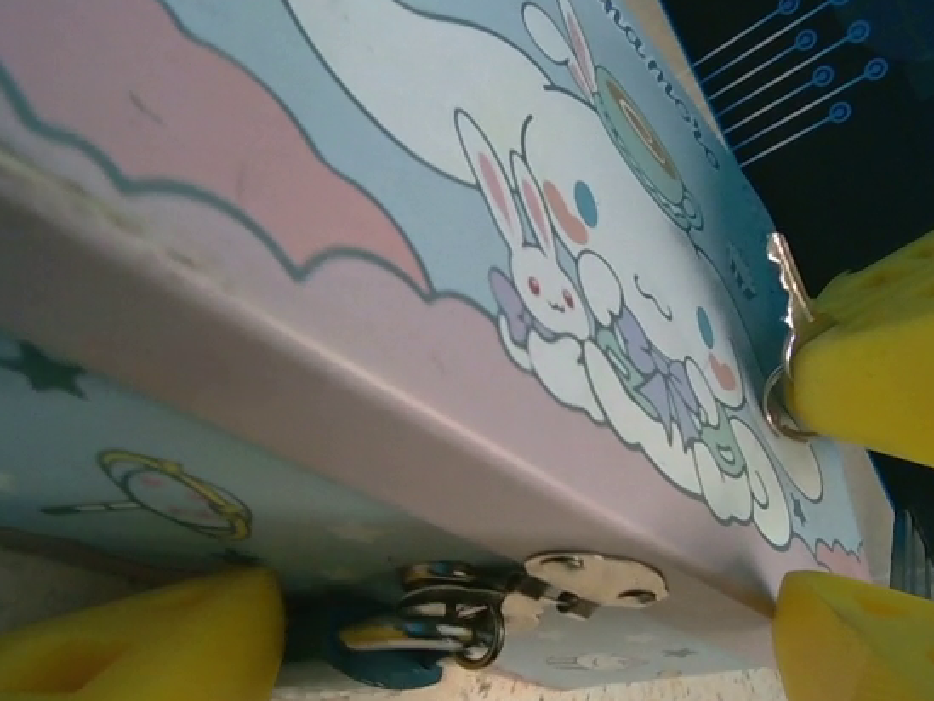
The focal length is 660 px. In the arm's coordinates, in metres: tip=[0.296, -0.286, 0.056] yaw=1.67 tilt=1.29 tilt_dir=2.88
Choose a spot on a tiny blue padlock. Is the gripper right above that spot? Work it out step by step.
Tiny blue padlock: at (381, 638)
Spot straight below the gripper: (526, 604)
Gap right in the image ≈ -0.011 m
Gap up in the image ≈ -0.004 m
Image right, in the arm's axes = (cos(yaw), sin(yaw)) = (cos(1.67), sin(1.67)) = (-0.099, 0.995)
Image up, in the arm's axes = (-sin(yaw), cos(yaw)) = (-0.995, -0.099)
Move = gap right * image right + gap up * image up = -0.011 * (-0.099, 0.995) + (-0.004) * (-0.995, -0.099) = (0.005, -0.011) m
New position = tip + move = (0.296, -0.286) + (0.005, -0.011) = (0.301, -0.297) m
Length of the move = sqrt(0.005^2 + (-0.011)^2) = 0.012 m
Lined up (within 0.02 m)? 0.012 < 0.02, so yes
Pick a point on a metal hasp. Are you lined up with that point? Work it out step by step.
Metal hasp: at (594, 581)
Spot straight below the gripper: (526, 604)
Gap right in the image ≈ -0.005 m (measured in the arm's xy plane; from this camera angle, the point appears right of the landing spot)
Gap up in the image ≈ 0.000 m
Image right, in the arm's axes = (cos(yaw), sin(yaw)) = (cos(1.67), sin(1.67)) = (-0.099, 0.995)
Image up, in the arm's axes = (-sin(yaw), cos(yaw)) = (-0.995, -0.099)
Move = gap right * image right + gap up * image up = -0.005 * (-0.099, 0.995) + 0.000 * (-0.995, -0.099) = (0.000, -0.005) m
New position = tip + move = (0.296, -0.286) + (0.000, -0.005) = (0.296, -0.291) m
Length of the move = sqrt(0.000^2 + (-0.005)^2) = 0.005 m
Lined up (within 0.02 m)? 0.005 < 0.02, so yes
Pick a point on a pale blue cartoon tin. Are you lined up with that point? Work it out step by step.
Pale blue cartoon tin: at (482, 176)
Spot straight below the gripper: (526, 604)
Gap right in the image ≈ -0.041 m
Gap up in the image ≈ 0.031 m
Image right, in the arm's axes = (cos(yaw), sin(yaw)) = (cos(1.67), sin(1.67)) = (-0.099, 0.995)
Image up, in the arm's axes = (-sin(yaw), cos(yaw)) = (-0.995, -0.099)
Move = gap right * image right + gap up * image up = -0.041 * (-0.099, 0.995) + 0.031 * (-0.995, -0.099) = (-0.027, -0.044) m
New position = tip + move = (0.296, -0.286) + (-0.027, -0.044) = (0.269, -0.330) m
Length of the move = sqrt((-0.027)^2 + (-0.044)^2) = 0.052 m
Lined up (within 0.02 m)? 0.052 >= 0.02, so no
